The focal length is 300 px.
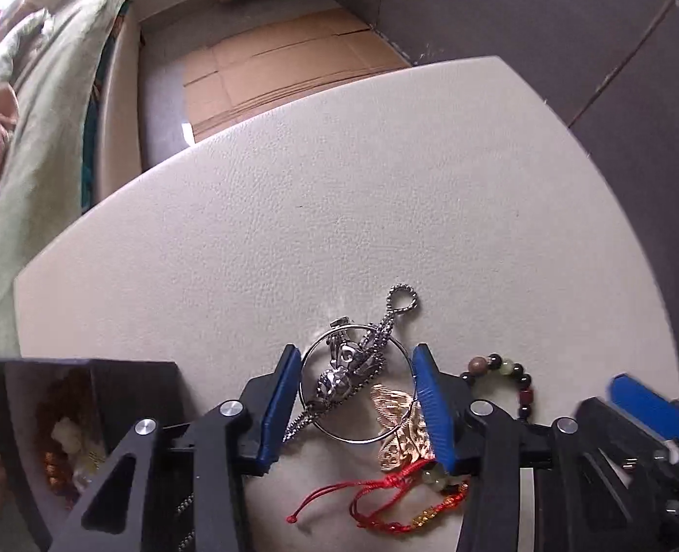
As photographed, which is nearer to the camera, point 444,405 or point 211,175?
point 444,405

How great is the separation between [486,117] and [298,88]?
0.74 metres

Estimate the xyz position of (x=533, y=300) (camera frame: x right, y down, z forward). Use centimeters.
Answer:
(10.0, 1.3, 13.1)

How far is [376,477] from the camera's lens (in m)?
0.11

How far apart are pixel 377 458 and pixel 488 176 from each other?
0.514ft

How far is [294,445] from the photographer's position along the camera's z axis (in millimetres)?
116

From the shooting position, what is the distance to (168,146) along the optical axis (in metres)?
0.68

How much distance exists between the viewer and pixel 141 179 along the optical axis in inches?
5.80

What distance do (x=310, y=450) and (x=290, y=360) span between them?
48 mm

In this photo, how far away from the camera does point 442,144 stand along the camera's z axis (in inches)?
6.01

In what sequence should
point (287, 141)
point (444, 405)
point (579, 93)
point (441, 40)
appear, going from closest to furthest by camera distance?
point (444, 405), point (287, 141), point (579, 93), point (441, 40)

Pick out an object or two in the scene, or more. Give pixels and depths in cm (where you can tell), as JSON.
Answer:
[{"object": "red cord bracelet", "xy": [389, 501]}, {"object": "cream table", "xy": [355, 218], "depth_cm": 14.1}, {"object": "dark bead bracelet", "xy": [506, 379]}, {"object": "open black jewelry box", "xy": [76, 413]}, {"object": "chain pendant", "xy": [355, 379]}]

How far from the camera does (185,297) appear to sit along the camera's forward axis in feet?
0.43

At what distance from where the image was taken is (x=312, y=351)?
126mm

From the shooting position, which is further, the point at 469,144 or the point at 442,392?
the point at 469,144

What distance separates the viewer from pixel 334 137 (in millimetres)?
153

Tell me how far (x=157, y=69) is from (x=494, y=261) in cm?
127.9

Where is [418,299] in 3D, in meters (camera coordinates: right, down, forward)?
(0.035, 0.011, 0.132)
